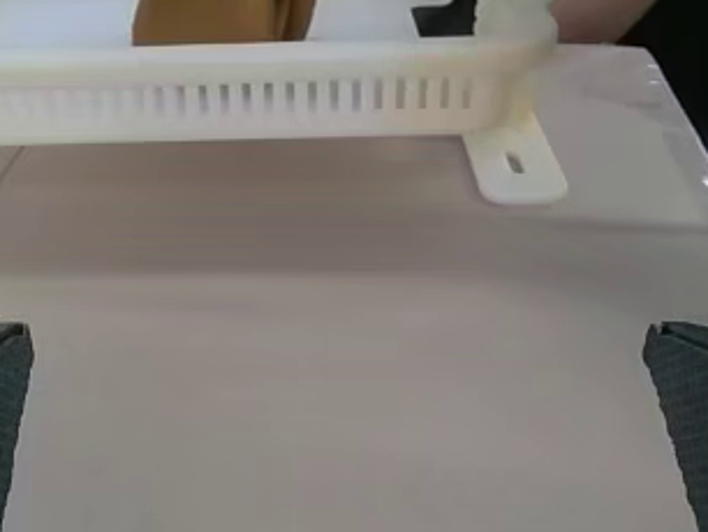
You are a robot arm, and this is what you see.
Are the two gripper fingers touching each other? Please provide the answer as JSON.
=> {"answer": "no"}
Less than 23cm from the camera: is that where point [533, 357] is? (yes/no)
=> No.
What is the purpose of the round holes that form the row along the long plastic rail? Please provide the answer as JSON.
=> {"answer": "The openings in the row along the rail are not round; they are narrow vertical slots, and their purpose is not evident from the photo."}
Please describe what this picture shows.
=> A white plastic structure with a slotted rail and a flat foot stands on a pale, smooth surface, with brown and black items partly visible behind it and two dark gripper fingers at the lower edges of the view.
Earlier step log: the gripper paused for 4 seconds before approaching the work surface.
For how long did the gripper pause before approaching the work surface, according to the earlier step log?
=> The gripper paused for 4 seconds.
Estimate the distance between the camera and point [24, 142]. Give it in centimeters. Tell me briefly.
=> Approximately 39.5cm.
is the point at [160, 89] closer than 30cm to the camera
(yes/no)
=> No.
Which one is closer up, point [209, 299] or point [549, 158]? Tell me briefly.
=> Should be point [209, 299].
